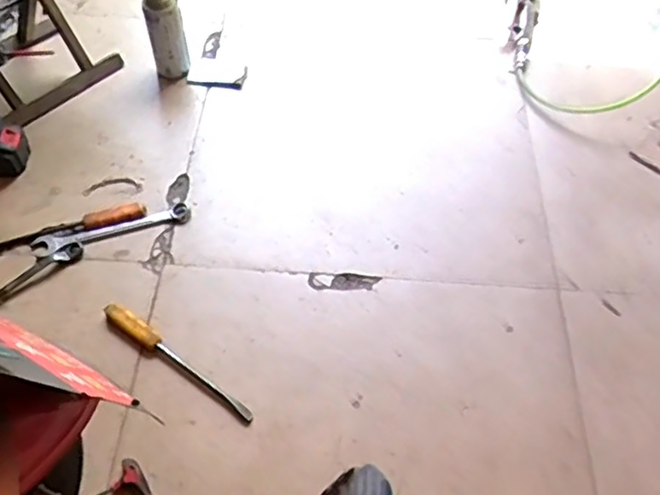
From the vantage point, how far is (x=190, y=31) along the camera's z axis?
128.2cm

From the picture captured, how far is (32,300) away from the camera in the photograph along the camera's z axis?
34.71 inches

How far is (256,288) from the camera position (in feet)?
2.983

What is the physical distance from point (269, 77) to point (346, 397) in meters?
0.653

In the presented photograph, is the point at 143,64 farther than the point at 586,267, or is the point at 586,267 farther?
the point at 143,64

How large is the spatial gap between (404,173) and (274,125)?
29.1 cm

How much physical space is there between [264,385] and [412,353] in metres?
0.208

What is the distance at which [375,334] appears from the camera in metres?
0.870

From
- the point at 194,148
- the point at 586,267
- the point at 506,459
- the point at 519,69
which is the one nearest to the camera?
the point at 506,459

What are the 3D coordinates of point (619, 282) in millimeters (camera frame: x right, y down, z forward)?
(443, 53, 952)

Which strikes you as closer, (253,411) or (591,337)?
(253,411)

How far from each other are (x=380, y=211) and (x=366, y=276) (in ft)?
0.387

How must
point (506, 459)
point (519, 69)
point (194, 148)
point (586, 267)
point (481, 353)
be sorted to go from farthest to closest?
point (519, 69) → point (194, 148) → point (586, 267) → point (481, 353) → point (506, 459)

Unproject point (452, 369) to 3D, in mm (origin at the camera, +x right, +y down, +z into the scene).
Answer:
(168, 168, 851)

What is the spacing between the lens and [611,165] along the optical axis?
1109 mm

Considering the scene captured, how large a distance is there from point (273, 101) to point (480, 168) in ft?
1.340

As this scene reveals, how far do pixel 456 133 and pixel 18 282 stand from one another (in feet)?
2.508

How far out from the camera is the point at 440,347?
0.864m

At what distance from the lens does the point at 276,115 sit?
1.176 m

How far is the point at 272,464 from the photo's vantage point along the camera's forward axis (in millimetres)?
768

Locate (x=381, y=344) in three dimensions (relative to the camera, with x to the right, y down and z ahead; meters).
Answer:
(0.071, 0.135, 0.865)

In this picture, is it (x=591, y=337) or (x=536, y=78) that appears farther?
(x=536, y=78)

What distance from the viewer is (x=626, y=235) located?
99.8 cm
